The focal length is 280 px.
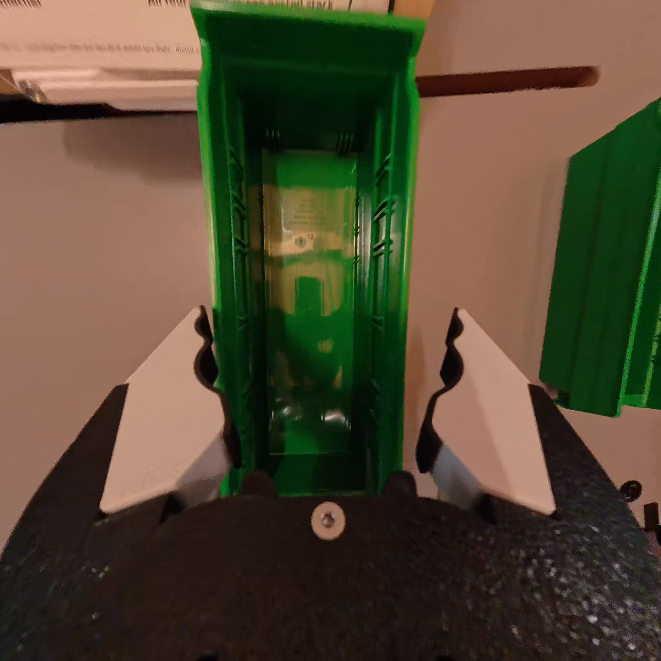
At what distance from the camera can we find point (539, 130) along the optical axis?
31.0 cm

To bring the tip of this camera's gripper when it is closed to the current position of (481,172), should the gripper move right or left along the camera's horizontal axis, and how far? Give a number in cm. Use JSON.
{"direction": "right", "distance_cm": 17.0}

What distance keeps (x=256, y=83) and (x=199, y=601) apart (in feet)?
0.71

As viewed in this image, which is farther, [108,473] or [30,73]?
[30,73]

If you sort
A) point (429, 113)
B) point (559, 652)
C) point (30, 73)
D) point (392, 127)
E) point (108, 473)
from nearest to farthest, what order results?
point (559, 652) → point (108, 473) → point (392, 127) → point (30, 73) → point (429, 113)

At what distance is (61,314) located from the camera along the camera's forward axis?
0.998 feet

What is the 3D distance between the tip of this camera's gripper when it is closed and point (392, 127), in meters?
0.10

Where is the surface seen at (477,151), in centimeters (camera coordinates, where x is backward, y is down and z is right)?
(-31.0, -20.0, 16.4)

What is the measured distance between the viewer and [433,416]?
2.93 inches

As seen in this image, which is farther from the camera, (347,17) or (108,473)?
(347,17)

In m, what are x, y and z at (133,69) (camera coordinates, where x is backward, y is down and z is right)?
(-0.182, -0.171, -0.129)

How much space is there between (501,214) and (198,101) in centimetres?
32.5

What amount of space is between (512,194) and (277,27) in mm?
302

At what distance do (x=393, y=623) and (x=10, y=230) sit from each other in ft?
1.47

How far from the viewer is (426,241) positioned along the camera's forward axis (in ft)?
1.05

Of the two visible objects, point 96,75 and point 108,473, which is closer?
point 108,473

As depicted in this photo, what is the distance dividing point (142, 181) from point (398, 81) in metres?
0.28

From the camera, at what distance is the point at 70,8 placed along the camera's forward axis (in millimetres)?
158

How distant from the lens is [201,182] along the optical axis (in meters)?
0.29

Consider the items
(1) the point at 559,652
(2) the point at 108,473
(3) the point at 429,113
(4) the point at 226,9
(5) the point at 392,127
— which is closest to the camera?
(1) the point at 559,652

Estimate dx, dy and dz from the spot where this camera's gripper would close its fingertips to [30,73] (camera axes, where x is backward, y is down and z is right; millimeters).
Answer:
(-25, -151, -192)

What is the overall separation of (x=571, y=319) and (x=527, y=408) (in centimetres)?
31.7

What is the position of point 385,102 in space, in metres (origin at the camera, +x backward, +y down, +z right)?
(-0.164, -0.135, 0.033)

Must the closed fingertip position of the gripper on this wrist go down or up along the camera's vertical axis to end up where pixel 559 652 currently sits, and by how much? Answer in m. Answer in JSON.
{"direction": "down", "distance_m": 0.058}

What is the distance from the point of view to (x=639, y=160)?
242mm

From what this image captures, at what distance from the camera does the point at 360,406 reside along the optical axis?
0.22 meters

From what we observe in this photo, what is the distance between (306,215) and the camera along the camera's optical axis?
0.716ft
